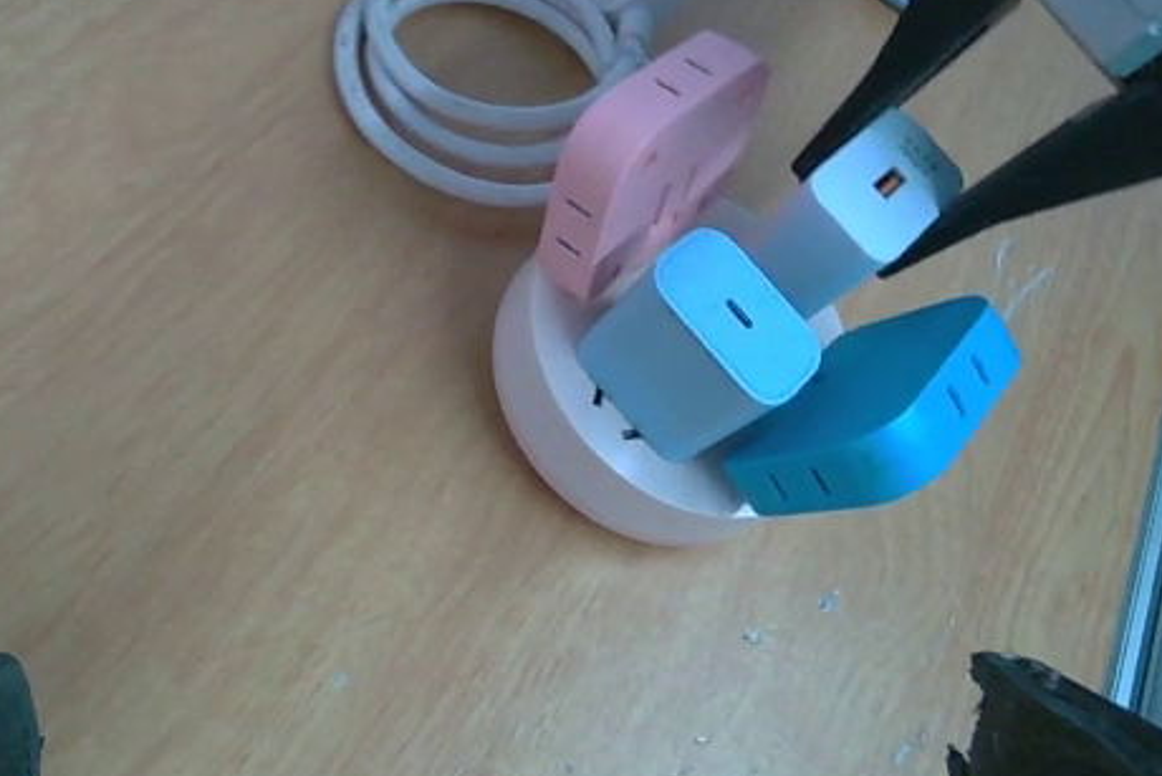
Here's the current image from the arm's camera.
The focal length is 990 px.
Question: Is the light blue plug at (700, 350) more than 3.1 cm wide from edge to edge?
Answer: Yes.

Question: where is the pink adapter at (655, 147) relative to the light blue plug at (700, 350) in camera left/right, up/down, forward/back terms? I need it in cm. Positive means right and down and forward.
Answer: -0.9, -4.5, 0.3

